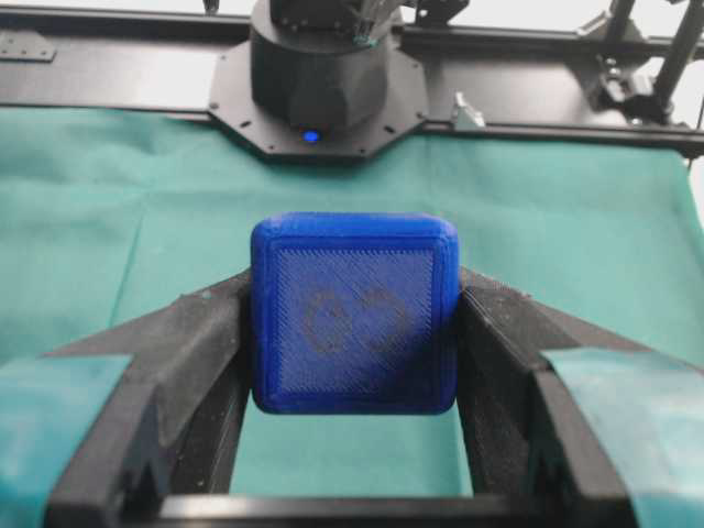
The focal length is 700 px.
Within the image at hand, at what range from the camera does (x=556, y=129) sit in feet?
2.12

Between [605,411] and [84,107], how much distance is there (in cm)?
62.5

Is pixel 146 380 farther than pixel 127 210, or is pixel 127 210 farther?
pixel 127 210

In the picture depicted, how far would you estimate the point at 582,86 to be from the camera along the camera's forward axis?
0.72m

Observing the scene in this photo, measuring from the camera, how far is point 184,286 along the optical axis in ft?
1.70

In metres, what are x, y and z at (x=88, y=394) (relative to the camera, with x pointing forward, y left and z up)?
(0.090, 0.032, -0.017)

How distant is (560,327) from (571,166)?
542 millimetres

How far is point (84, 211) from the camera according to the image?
1.837ft

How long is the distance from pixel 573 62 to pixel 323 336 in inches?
27.16

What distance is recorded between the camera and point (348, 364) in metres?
0.14

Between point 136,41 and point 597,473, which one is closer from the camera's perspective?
point 597,473

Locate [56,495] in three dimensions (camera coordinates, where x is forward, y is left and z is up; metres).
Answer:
(0.085, 0.035, -0.029)

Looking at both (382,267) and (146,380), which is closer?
(146,380)

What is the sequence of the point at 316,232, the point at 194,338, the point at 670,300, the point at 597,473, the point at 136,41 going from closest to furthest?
the point at 597,473
the point at 194,338
the point at 316,232
the point at 670,300
the point at 136,41

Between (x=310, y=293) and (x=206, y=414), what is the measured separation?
0.03 meters

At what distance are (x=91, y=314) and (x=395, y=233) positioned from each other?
1.327 ft

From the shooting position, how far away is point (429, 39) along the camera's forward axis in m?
0.75

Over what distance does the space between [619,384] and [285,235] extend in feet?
0.23

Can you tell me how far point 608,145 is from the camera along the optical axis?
64.5 cm

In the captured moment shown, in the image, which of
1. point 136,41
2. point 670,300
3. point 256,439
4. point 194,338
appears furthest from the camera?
point 136,41

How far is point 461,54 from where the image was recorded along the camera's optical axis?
743 millimetres

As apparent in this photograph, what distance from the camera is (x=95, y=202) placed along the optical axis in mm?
567

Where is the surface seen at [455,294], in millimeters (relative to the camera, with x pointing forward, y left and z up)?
(143, -24, -7)
